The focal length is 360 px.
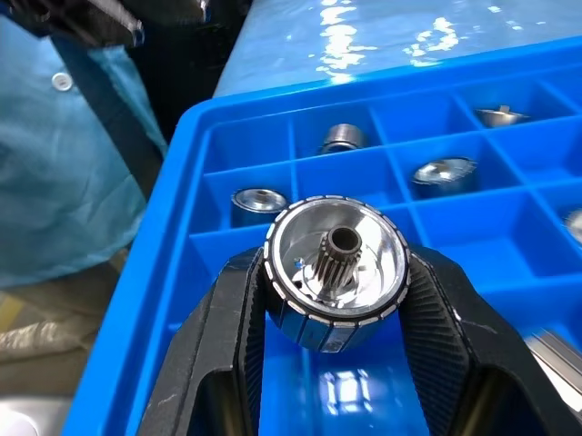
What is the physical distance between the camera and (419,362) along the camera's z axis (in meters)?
0.08

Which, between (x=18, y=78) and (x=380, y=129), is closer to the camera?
(x=380, y=129)

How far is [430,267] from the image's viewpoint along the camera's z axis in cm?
7.8

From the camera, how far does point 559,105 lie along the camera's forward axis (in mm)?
201

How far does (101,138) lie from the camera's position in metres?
0.44

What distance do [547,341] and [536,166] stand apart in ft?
0.35

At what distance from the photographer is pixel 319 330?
0.08m

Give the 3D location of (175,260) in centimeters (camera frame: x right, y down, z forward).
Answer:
(-4.6, 1.7, 14.7)

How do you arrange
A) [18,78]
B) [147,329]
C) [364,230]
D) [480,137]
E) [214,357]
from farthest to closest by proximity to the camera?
[18,78] → [480,137] → [147,329] → [364,230] → [214,357]

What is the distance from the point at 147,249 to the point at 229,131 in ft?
0.36

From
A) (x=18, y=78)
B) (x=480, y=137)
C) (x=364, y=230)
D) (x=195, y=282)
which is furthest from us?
(x=18, y=78)

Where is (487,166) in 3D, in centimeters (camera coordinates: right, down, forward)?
(10.6, -2.8, 18.7)

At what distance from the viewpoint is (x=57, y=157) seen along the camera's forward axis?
388 millimetres

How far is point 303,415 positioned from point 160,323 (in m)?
0.06

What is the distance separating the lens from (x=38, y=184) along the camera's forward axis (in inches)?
14.91

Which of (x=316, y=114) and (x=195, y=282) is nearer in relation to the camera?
(x=195, y=282)

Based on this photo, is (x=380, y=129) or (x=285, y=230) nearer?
(x=285, y=230)

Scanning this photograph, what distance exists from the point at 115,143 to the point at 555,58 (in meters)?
0.47

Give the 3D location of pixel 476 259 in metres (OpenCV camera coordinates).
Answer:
(0.090, 0.019, 0.167)

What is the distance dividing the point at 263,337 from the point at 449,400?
40mm

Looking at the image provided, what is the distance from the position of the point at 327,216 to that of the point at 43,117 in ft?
1.29

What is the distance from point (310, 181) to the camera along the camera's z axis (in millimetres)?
199

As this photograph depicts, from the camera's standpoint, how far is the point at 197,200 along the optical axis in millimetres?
180
